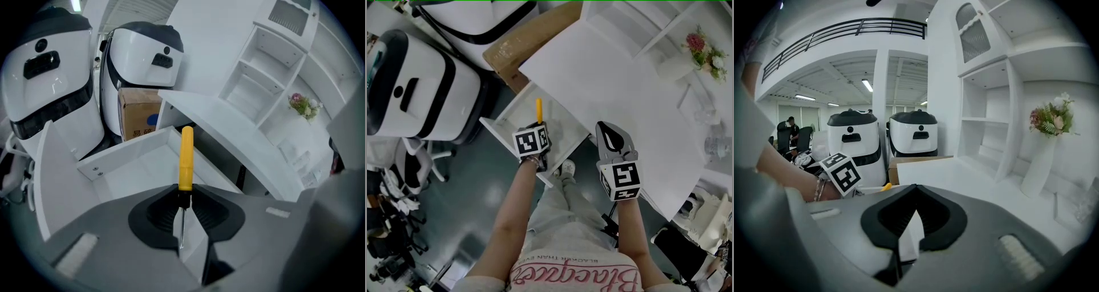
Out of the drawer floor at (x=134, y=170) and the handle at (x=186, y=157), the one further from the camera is the drawer floor.
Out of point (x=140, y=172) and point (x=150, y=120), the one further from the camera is point (x=150, y=120).
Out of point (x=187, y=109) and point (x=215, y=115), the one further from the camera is point (x=215, y=115).
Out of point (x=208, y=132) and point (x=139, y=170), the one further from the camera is point (x=139, y=170).
